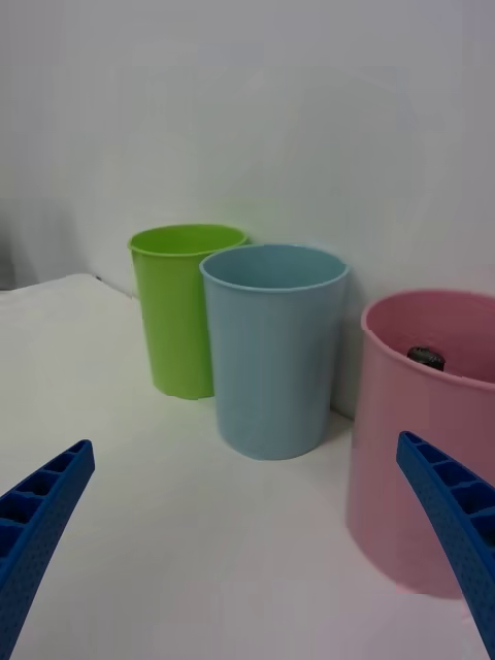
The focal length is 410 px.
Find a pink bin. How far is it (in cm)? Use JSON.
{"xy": [459, 410], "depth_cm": 25.8}
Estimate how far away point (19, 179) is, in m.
1.25
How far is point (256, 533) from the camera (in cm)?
39.9
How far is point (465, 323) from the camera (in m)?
0.38
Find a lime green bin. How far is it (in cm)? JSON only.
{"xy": [169, 281], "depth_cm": 50.5}
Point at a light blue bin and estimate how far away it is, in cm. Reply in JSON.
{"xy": [273, 331], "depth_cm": 40.6}
